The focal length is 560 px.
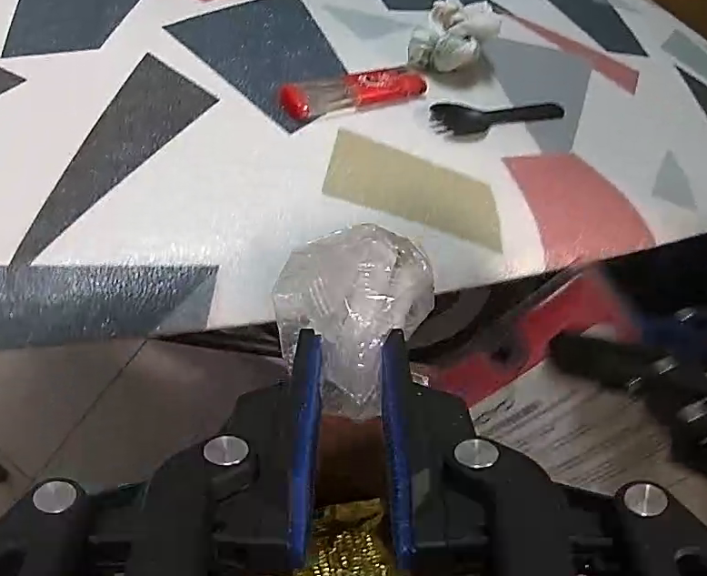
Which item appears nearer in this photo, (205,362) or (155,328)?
(155,328)

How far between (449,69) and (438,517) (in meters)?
0.296

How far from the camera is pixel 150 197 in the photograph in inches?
8.93

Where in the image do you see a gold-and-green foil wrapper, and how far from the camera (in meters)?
[352, 570], 0.481 meters

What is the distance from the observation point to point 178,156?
24.3 centimetres

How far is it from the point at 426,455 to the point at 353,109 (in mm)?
239

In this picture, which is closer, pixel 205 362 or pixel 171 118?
pixel 171 118

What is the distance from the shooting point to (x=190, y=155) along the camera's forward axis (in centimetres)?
24.6

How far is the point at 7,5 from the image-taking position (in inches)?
11.60

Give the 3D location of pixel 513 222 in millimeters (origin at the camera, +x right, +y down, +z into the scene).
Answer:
(78, -31, 264)

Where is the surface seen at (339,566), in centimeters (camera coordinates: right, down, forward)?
(-1.2, 26.2, 47.8)

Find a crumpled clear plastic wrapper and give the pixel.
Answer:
(352,315)

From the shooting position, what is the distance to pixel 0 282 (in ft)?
0.613

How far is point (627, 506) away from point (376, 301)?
0.077 metres

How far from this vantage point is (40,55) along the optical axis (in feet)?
0.879

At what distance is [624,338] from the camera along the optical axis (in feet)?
0.605

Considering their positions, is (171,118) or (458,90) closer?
(171,118)

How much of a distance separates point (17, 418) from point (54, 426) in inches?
2.11

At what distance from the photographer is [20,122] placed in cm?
23.5
